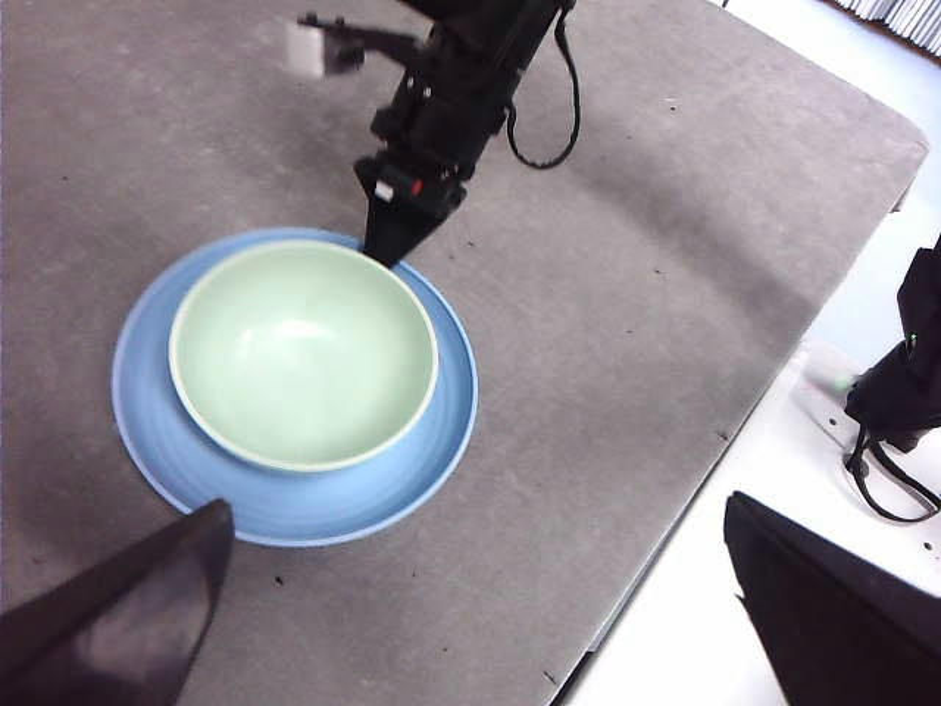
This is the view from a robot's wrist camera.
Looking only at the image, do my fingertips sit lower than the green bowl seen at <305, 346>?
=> Yes.
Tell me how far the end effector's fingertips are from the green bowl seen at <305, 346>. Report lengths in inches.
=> Around 13.0 inches to the green bowl seen at <305, 346>.
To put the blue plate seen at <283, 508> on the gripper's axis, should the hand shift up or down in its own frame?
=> To aim directly at the blue plate seen at <283, 508>, the end effector must shift, in its own frame, down.
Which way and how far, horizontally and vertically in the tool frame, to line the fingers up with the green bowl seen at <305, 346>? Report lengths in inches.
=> In the gripper's frame, pointing the fingers straight at the green bowl seen at <305, 346> calls for a shift of 4.5 inches left and 3.0 inches down.
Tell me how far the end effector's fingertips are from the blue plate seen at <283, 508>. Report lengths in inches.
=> Around 11.1 inches to the blue plate seen at <283, 508>.
